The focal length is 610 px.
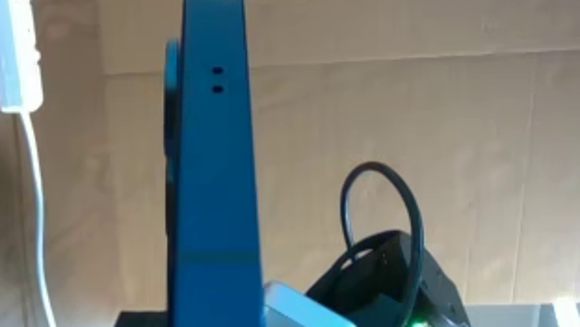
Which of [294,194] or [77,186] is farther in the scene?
[294,194]

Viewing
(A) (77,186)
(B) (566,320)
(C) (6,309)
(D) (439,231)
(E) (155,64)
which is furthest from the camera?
(B) (566,320)

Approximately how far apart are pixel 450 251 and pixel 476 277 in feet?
0.214

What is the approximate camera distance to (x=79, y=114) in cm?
78.6

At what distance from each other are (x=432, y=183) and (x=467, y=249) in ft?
0.429

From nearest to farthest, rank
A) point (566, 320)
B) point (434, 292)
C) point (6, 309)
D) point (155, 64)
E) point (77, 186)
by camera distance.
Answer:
1. point (434, 292)
2. point (6, 309)
3. point (77, 186)
4. point (155, 64)
5. point (566, 320)

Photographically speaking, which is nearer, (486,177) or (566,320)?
(486,177)

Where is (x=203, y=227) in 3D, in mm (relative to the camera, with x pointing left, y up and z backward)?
(11, -8, -78)

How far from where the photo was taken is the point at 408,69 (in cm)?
97.0

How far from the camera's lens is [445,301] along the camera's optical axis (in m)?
0.319

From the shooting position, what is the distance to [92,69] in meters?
0.871

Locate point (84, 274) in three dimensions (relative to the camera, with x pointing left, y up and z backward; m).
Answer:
(0.272, -0.146, -0.765)

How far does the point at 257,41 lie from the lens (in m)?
0.949

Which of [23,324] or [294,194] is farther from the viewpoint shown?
[294,194]

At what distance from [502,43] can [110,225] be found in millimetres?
659

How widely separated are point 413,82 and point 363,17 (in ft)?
0.412

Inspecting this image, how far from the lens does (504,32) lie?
0.967 meters

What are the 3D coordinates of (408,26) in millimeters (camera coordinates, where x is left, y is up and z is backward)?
(-171, 201, -957)

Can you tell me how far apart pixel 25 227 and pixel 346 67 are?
56.8 centimetres

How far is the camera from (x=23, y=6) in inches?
20.70

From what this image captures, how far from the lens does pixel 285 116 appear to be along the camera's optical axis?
0.974 metres

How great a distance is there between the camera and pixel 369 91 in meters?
0.973

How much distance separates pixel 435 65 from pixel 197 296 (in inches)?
37.04
